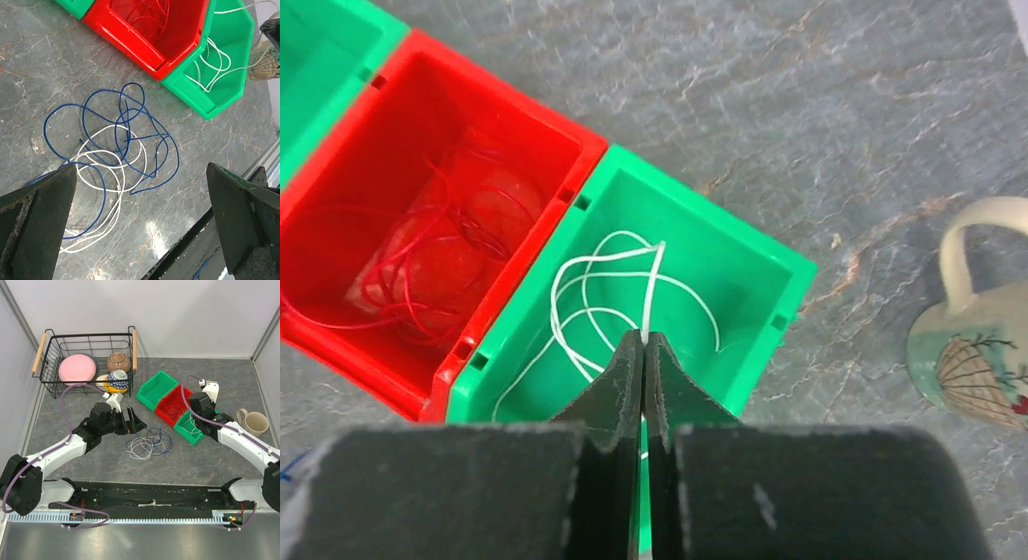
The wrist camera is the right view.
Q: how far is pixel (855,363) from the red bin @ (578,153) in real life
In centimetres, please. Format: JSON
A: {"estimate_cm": 21.6}
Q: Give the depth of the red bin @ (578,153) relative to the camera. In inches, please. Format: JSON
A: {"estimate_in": 9.2}
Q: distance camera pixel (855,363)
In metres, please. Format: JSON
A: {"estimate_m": 0.295}
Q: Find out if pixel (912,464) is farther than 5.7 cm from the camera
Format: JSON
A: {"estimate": false}
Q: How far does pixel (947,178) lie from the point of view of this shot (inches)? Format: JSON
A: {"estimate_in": 12.6}
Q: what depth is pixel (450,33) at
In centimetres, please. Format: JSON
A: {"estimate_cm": 32.0}
